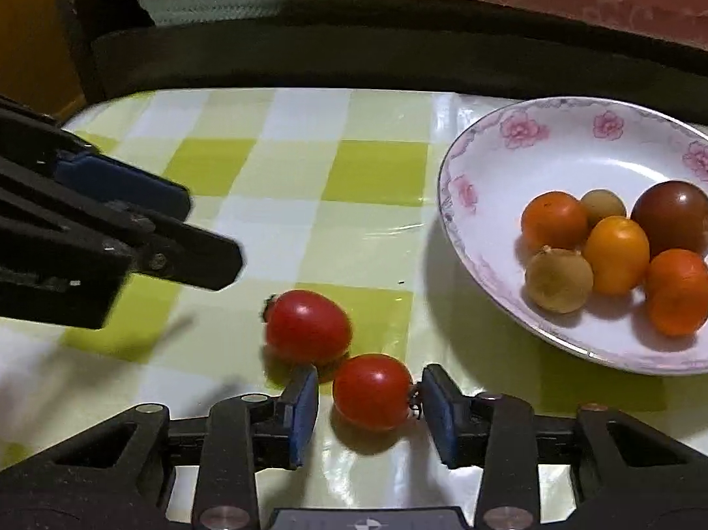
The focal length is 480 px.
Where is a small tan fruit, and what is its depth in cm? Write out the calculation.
Pixel: (557, 275)
Endpoints: (555, 312), (562, 249)
Span in the image = √((562 − 555)² + (312 − 249)²) = 63 px
Real span ≈ 2.6 cm
Depth = focal length × real span / span in the image = 480 × 2.6 / 63 = 19.8 cm
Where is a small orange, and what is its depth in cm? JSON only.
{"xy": [680, 290], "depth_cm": 16.1}
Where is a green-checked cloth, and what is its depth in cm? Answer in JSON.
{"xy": [322, 181], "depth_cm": 27.5}
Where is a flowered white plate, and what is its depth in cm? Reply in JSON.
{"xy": [575, 146], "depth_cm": 26.2}
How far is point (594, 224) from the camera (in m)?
0.209
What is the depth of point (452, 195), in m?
0.217
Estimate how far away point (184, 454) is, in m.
0.085
